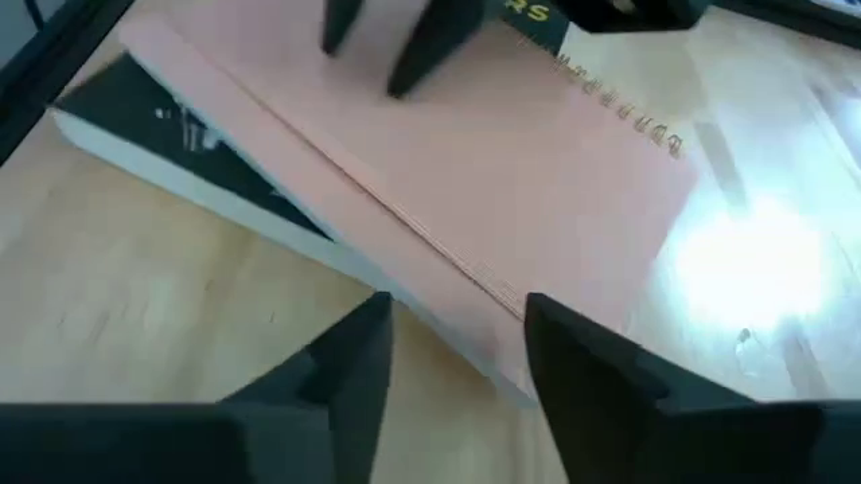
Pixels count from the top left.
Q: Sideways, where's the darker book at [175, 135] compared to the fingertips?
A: left 92 millimeters
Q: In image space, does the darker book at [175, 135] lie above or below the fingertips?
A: above
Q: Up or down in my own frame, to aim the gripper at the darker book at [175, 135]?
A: up
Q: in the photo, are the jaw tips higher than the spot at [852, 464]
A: yes
